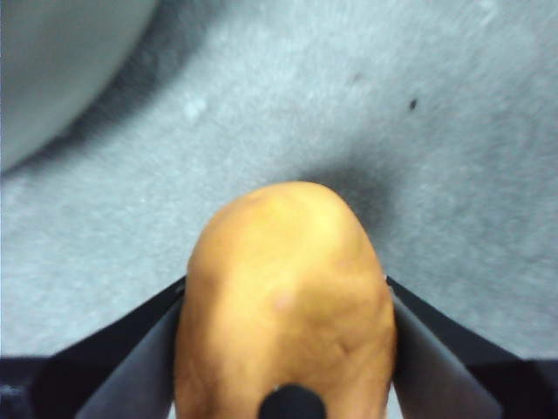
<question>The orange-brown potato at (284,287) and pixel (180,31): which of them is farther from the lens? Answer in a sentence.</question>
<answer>Measured from the camera, the farther of the orange-brown potato at (284,287) and pixel (180,31) is pixel (180,31).</answer>
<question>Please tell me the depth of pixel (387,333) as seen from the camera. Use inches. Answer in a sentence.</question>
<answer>From the viewpoint of this photo, pixel (387,333) is 3.8 in away.</answer>
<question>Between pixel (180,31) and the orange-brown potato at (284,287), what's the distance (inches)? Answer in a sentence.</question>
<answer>The straight-line distance between pixel (180,31) and the orange-brown potato at (284,287) is 5.0 in.</answer>
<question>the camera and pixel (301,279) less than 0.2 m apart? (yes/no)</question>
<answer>yes</answer>
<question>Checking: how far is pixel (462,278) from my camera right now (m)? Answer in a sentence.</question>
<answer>In camera coordinates, pixel (462,278) has a depth of 0.154 m.</answer>
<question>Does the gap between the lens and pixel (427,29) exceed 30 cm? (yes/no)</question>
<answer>no</answer>
